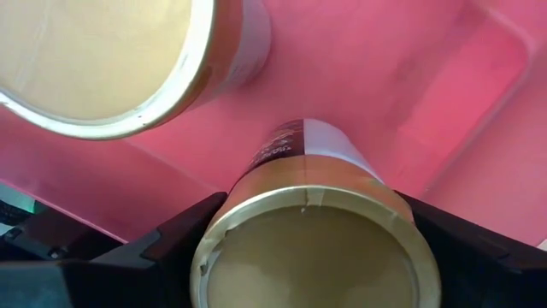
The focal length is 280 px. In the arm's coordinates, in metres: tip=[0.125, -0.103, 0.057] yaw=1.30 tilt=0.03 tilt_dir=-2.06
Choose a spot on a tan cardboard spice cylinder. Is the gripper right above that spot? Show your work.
Tan cardboard spice cylinder: at (314, 243)
Spot straight below the gripper: (301, 205)
Gap right in the picture ≈ 0.000 m
Gap up in the picture ≈ 0.014 m (as if seen from straight overhead; perspective puts the point's pixel below the landing spot)
Picture right, in the arm's axes = (cos(yaw), sin(yaw)) = (cos(1.30), sin(1.30)) = (0.267, 0.964)
Picture up, in the arm's axes = (-sin(yaw), cos(yaw)) = (-0.964, 0.267)
Move = gap right × picture right + gap up × picture up = 0.000 × (0.267, 0.964) + 0.014 × (-0.964, 0.267) = (-0.013, 0.004) m
New position = tip + move = (0.125, -0.103) + (-0.013, 0.004) = (0.112, -0.099) m
Length of the move = √((-0.013)² + 0.004²) = 0.014 m
Lined up (within 0.02 m)? 0.014 < 0.02, so yes
